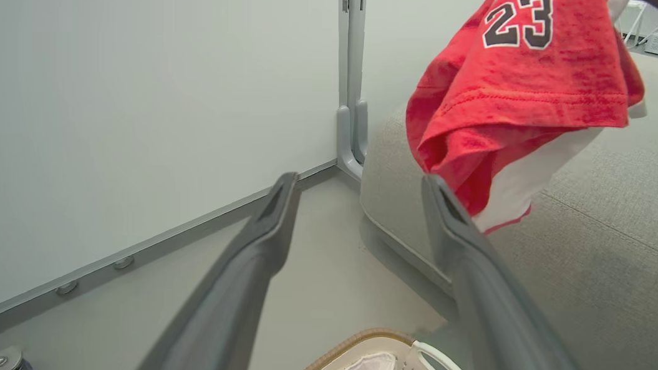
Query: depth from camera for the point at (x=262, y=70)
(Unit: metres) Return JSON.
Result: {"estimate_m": 0.629}
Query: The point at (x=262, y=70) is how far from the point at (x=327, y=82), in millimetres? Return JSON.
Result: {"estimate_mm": 171}
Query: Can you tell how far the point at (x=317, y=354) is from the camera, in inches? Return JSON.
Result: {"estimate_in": 18.6}
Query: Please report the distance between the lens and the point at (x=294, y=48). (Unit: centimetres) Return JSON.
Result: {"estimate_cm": 64.6}
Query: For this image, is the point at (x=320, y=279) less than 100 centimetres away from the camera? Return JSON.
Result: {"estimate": true}
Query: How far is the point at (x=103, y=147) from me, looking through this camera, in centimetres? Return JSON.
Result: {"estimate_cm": 51.8}
